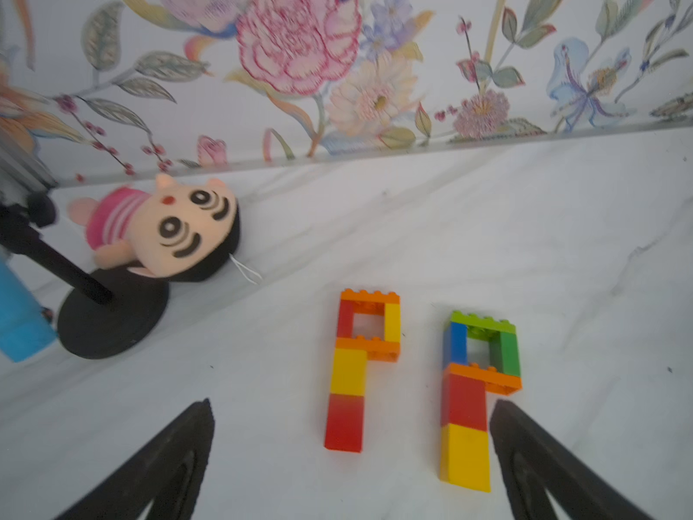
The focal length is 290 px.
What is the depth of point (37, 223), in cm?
23.0
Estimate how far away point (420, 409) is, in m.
0.282
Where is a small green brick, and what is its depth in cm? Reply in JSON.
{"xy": [505, 342], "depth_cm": 28.8}
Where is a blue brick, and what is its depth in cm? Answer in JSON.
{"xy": [456, 331], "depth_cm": 29.0}
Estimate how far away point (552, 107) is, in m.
0.497
